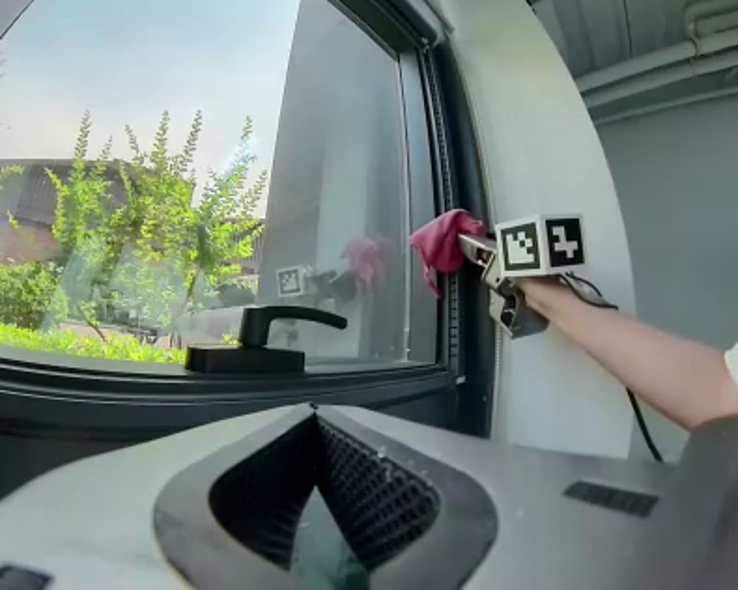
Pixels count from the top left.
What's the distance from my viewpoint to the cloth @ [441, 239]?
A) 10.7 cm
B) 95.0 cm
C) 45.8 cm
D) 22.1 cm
C
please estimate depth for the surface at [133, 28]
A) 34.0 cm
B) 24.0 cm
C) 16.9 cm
C
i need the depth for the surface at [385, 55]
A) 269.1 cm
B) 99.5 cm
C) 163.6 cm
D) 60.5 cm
D
